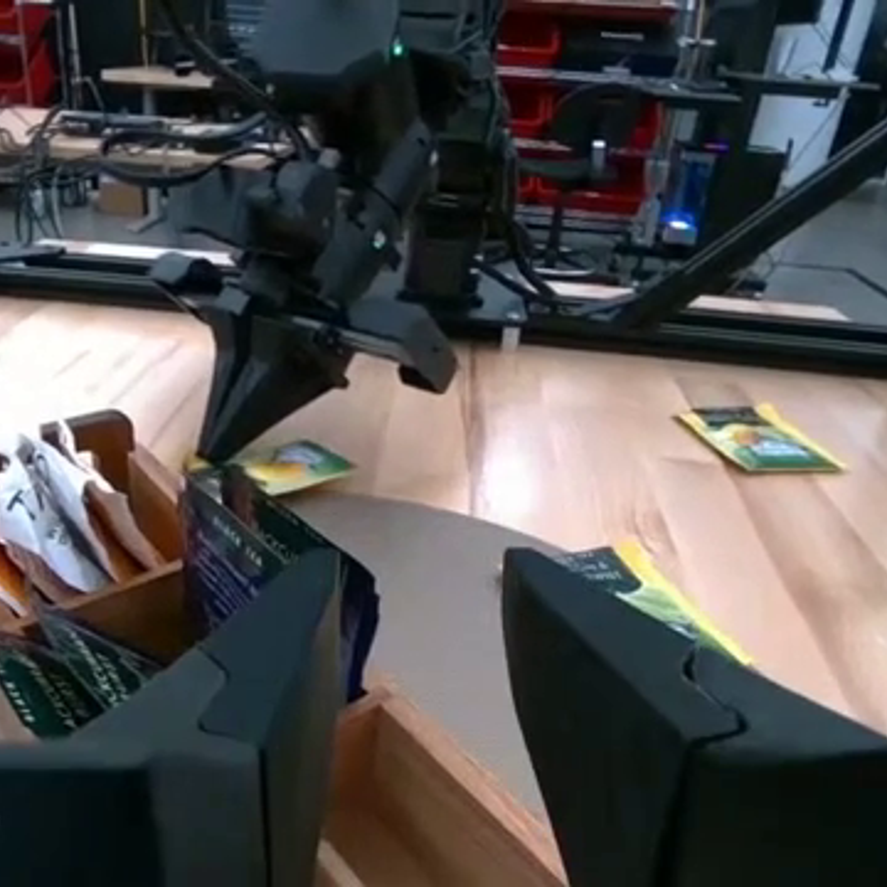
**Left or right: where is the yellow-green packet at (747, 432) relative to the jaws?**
right

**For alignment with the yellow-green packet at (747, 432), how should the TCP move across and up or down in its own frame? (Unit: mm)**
220 mm to the right; 93 mm down

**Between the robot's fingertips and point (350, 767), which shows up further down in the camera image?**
point (350, 767)

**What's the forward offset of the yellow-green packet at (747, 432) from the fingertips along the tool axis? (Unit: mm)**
around 344 mm

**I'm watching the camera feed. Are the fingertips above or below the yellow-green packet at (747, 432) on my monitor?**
below

